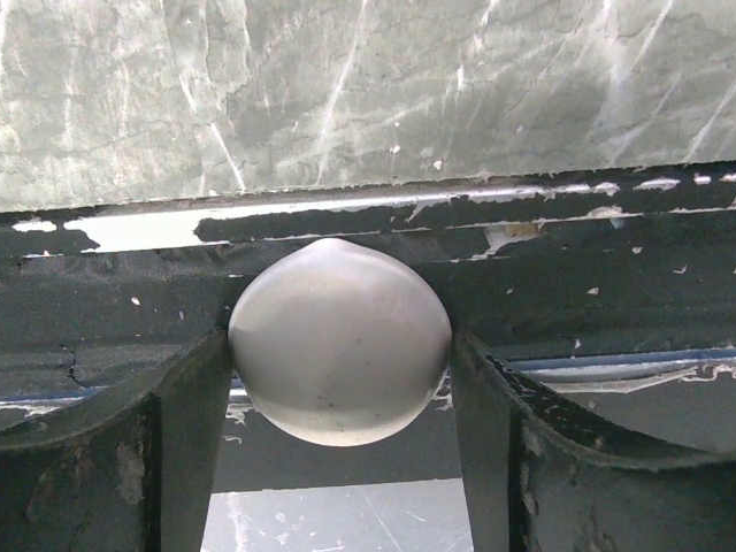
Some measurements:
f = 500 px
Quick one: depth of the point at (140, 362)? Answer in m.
About 0.152 m
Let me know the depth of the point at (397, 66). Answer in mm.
About 108 mm
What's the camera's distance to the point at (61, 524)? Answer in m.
About 0.063 m
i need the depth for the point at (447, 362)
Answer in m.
About 0.146 m
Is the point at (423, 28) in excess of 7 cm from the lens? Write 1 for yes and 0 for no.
1
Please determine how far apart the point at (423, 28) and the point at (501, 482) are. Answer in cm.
About 9.2 cm
